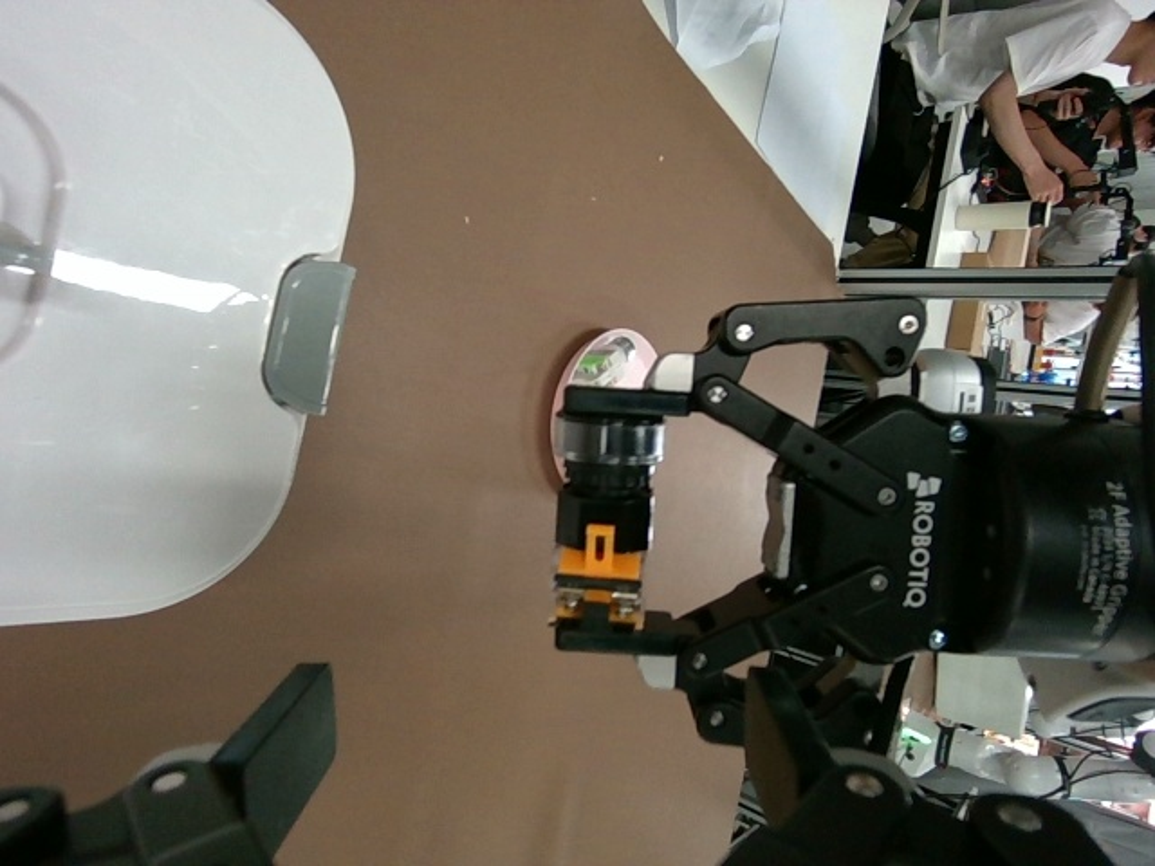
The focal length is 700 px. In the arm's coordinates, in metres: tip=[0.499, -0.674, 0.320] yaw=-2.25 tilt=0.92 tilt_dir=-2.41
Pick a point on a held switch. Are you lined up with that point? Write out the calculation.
Held switch: at (607, 524)
Going straight down, the gripper lands at: (203, 553)
Offset right in the image ≈ 0.046 m
Offset up in the image ≈ 0.028 m
Image right, in the arm's axes = (cos(yaw), sin(yaw)) = (cos(-2.25), sin(-2.25)) = (-0.628, -0.778)
Image up, in the arm's axes = (-sin(yaw), cos(yaw)) = (0.778, -0.628)
Move = offset right × image right + offset up × image up = 0.046 × (-0.628, -0.778) + 0.028 × (0.778, -0.628) = (-0.007, -0.053) m
Goal = tip + move = (0.499, -0.674) + (-0.007, -0.053) = (0.492, -0.727) m
Distance to move = √((-0.007)² + (-0.053)²) = 0.053 m
Lined up (within 0.02 m)? 0.053 ≥ 0.02, so no
